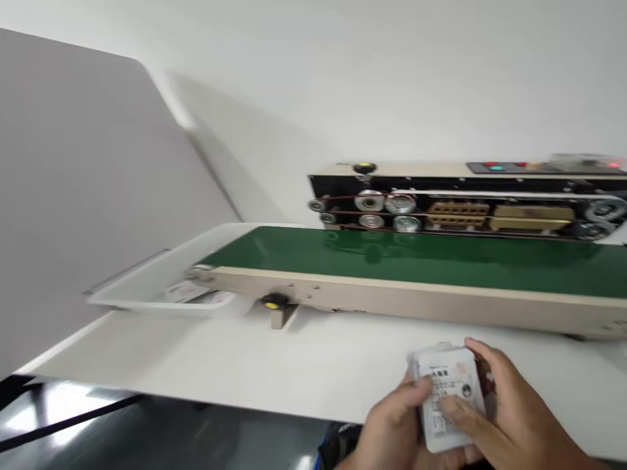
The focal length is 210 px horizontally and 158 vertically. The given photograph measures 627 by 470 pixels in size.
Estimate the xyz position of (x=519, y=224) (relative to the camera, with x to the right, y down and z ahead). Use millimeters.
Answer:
(322, -23, 247)

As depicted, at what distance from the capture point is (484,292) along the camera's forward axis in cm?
18.4

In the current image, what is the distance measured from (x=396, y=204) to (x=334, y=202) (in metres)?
0.14

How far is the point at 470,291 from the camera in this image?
0.19 m

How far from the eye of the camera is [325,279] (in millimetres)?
276

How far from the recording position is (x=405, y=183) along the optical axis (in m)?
0.34

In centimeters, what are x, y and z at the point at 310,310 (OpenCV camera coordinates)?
(-0.3, 17.5, 39.0)

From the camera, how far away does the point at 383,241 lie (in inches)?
15.45

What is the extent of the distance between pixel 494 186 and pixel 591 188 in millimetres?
139

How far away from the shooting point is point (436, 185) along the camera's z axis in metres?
0.31

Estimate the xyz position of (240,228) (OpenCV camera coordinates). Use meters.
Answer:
(-0.164, -0.020, 0.604)

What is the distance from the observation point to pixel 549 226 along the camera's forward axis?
226 millimetres

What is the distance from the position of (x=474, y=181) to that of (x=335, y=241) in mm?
294

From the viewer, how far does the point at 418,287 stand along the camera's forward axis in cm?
22.4

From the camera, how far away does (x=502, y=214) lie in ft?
0.82
